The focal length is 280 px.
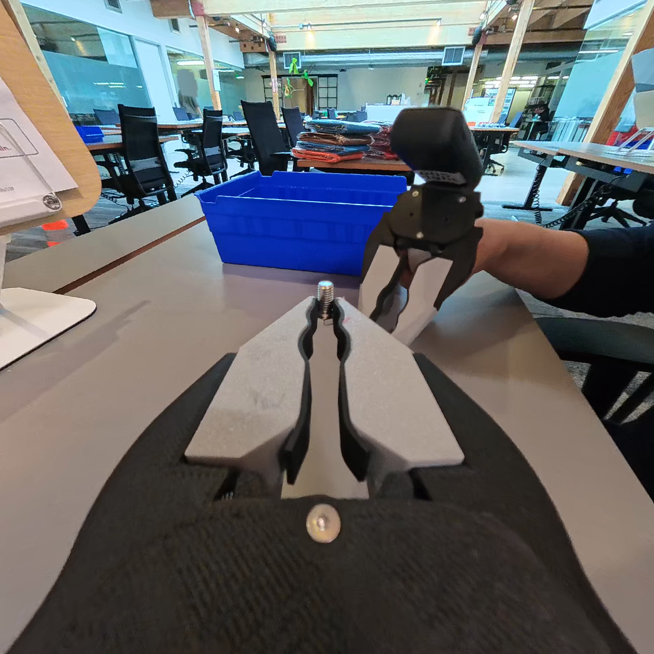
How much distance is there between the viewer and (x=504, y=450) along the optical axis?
6.6 cm

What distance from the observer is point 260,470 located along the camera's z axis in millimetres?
67

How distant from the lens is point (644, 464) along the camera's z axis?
0.268 m

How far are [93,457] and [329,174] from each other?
0.515m

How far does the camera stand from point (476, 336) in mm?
302

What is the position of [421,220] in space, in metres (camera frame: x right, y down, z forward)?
(0.082, -0.093, 0.244)

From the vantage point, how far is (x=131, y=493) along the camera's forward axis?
2.28 inches

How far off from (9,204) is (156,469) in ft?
0.992

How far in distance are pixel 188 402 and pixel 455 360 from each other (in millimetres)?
254

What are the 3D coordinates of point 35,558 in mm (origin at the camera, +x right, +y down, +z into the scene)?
(-153, 122, 150)

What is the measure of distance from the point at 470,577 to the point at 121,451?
230 mm

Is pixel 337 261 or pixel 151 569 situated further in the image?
pixel 337 261

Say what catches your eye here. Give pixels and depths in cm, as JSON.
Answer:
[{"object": "grey table", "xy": [172, 317], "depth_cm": 32.8}, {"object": "blue bin", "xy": [299, 225], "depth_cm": 37.5}, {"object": "bolt", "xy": [325, 295], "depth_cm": 13.5}]

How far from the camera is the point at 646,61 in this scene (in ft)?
5.632

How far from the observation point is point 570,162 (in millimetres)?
2232

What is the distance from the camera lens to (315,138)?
161.3 cm

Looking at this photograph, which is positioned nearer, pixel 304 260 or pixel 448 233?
pixel 448 233

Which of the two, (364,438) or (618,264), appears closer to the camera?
(364,438)
